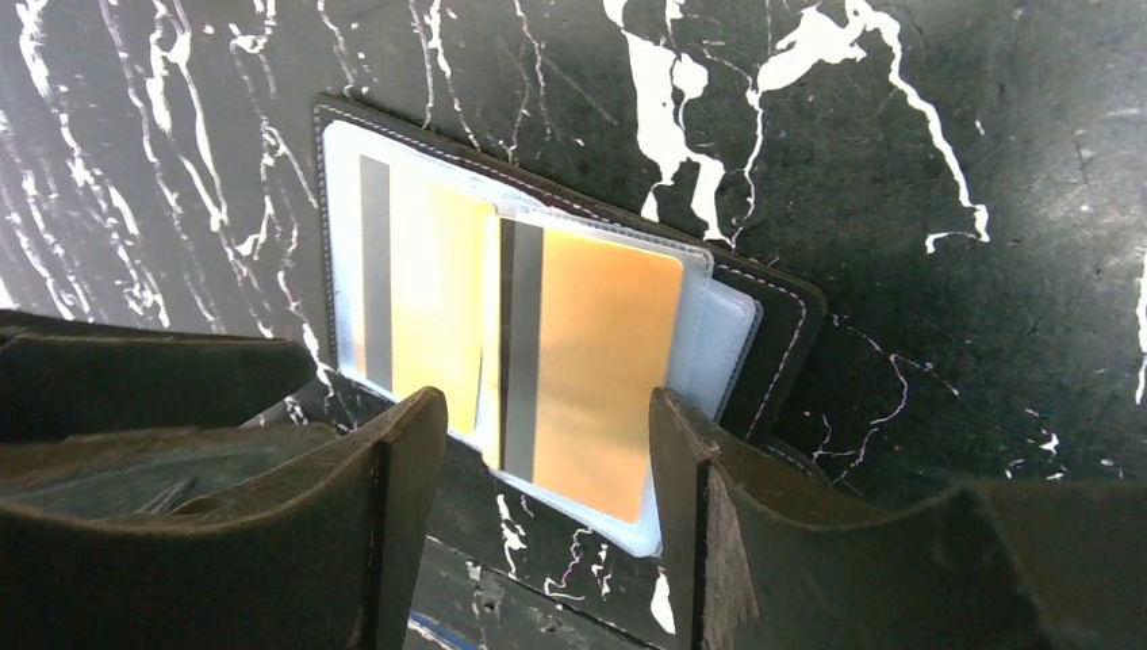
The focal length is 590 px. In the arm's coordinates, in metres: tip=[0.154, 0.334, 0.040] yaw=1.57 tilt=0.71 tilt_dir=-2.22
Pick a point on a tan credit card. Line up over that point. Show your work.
Tan credit card: at (595, 298)
Where the gripper would land: (574, 376)
Offset right in the picture ≈ 0.007 m
Offset up in the picture ≈ 0.025 m
Picture right, in the arm's axes = (cos(yaw), sin(yaw)) = (cos(1.57), sin(1.57)) = (0.001, 1.000)
Picture up, in the arm's axes = (-sin(yaw), cos(yaw)) = (-1.000, 0.001)
Move = offset right × picture right + offset up × picture up = 0.007 × (0.001, 1.000) + 0.025 × (-1.000, 0.001) = (-0.025, 0.007) m
New position = tip + move = (0.154, 0.334) + (-0.025, 0.007) = (0.129, 0.341) m
Distance to move = √((-0.025)² + 0.007²) = 0.026 m
Lined up before moving (within 0.02 m)? 0.026 ≥ 0.02, so no
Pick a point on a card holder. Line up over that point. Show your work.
Card holder: at (751, 310)
Where the gripper would land: (574, 376)
Offset right in the picture ≈ 0.043 m
Offset up in the picture ≈ 0.028 m
Picture right, in the arm's axes = (cos(yaw), sin(yaw)) = (cos(1.57), sin(1.57)) = (0.001, 1.000)
Picture up, in the arm's axes = (-sin(yaw), cos(yaw)) = (-1.000, 0.001)
Move = offset right × picture right + offset up × picture up = 0.043 × (0.001, 1.000) + 0.028 × (-1.000, 0.001) = (-0.028, 0.043) m
New position = tip + move = (0.154, 0.334) + (-0.028, 0.043) = (0.126, 0.377) m
Distance to move = √((-0.028)² + 0.043²) = 0.051 m
Lined up before moving (within 0.02 m)? 0.051 ≥ 0.02, so no
